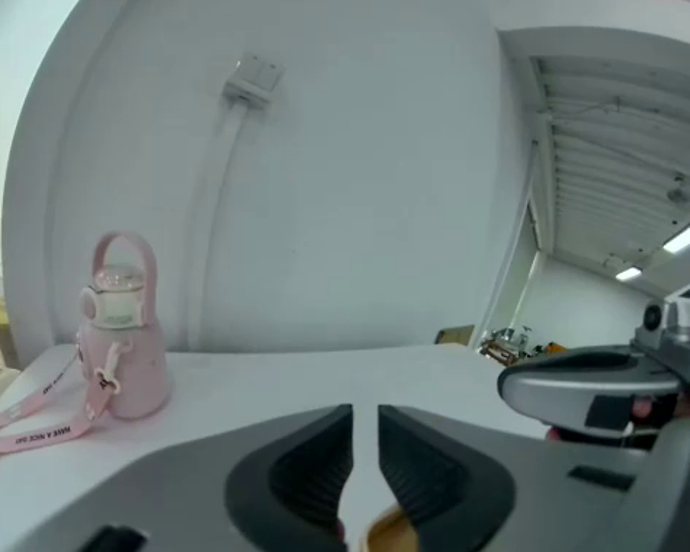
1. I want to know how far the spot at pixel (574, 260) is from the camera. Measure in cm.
339.9cm.
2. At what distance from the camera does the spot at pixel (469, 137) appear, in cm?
It's 79.7cm away.
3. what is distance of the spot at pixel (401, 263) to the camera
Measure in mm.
About 723mm.
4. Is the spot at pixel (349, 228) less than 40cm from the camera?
Nope
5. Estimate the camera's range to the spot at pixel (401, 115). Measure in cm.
Close to 55.1cm.
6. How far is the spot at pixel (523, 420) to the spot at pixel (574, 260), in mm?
roughly 5659mm
